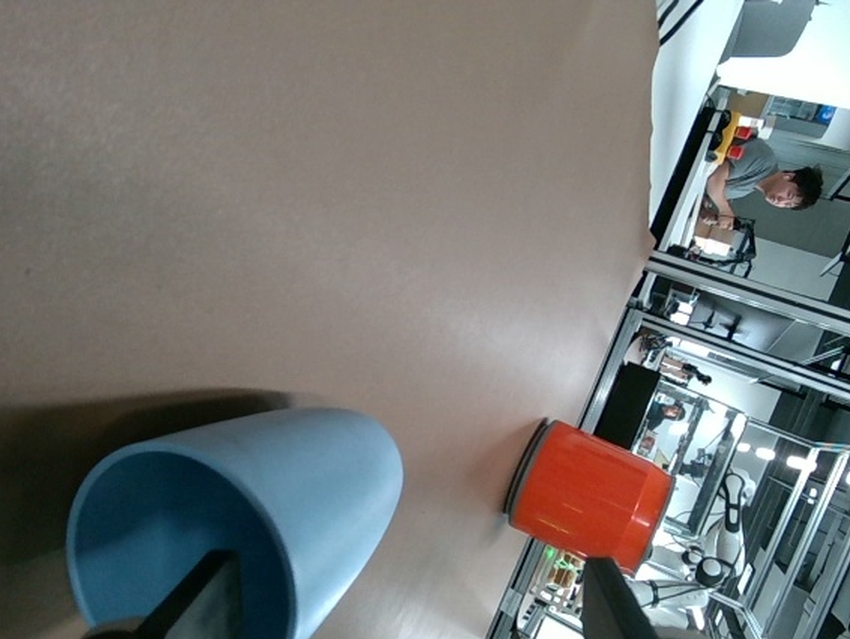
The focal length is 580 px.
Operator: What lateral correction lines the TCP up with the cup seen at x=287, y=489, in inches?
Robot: 1.4 inches left
